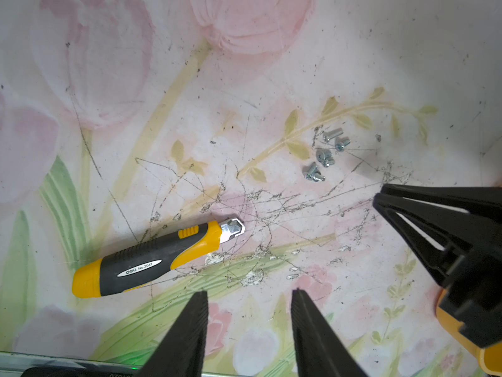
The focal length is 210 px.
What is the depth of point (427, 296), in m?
0.316
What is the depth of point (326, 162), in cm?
23.2
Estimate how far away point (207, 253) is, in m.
0.211
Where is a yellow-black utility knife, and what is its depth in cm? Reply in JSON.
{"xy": [116, 274], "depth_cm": 18.7}
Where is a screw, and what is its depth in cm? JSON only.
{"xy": [327, 135], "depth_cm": 22.7}
